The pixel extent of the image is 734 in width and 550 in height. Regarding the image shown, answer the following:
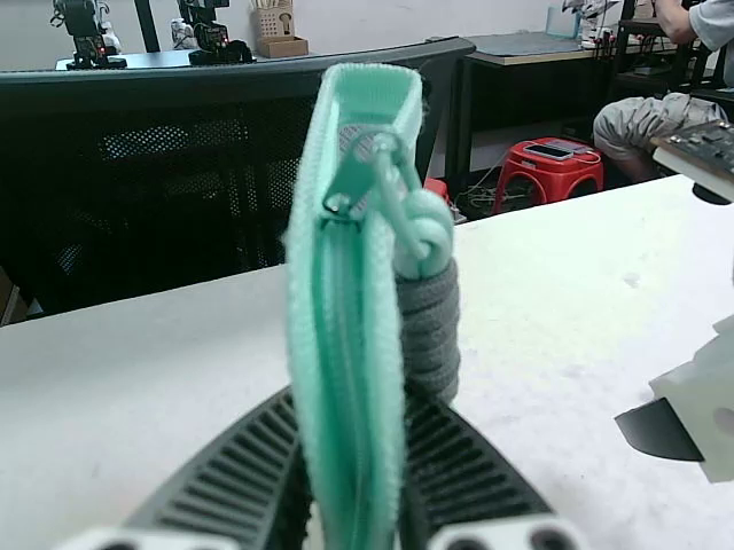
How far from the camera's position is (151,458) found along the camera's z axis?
1.034 ft

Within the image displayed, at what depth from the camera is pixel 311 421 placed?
0.328 ft

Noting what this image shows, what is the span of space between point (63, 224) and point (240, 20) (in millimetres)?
1834

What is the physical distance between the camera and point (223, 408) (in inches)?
13.58

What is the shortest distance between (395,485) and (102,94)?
404 mm

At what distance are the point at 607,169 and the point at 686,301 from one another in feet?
5.27

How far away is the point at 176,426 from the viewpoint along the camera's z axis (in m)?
0.34

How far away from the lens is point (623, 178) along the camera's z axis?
6.219ft

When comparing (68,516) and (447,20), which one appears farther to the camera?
(447,20)

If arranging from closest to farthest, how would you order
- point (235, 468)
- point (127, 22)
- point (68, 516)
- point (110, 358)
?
1. point (235, 468)
2. point (68, 516)
3. point (110, 358)
4. point (127, 22)

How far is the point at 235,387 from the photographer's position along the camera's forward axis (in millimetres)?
361

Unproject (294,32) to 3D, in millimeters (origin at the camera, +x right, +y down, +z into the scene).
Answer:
(-306, -1015, 2144)

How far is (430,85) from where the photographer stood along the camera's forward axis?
564mm

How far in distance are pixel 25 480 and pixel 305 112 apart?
14.48 inches

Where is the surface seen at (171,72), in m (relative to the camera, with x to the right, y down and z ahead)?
(-0.154, -0.161, 0.407)

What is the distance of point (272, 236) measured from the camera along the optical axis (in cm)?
57.5

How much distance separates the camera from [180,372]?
1.243 feet

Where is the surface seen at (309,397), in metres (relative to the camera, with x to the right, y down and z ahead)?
(-0.011, 0.023, 0.100)

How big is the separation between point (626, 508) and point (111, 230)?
1.666 feet

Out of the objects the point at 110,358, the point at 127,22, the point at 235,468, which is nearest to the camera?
the point at 235,468

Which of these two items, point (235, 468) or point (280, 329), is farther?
point (280, 329)

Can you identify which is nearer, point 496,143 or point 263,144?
point 263,144

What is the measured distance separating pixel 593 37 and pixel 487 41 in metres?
0.45
